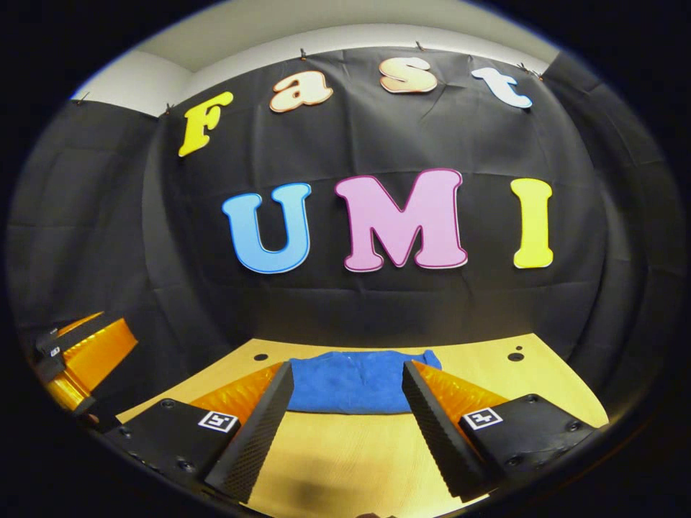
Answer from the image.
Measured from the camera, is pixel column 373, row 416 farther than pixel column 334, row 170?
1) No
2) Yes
1)
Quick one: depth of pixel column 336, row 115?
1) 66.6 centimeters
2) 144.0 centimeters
1)
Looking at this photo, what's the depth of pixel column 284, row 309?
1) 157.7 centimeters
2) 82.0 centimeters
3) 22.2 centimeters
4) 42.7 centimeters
2)
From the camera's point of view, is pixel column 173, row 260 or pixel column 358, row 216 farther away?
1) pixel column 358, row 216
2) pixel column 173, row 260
2)
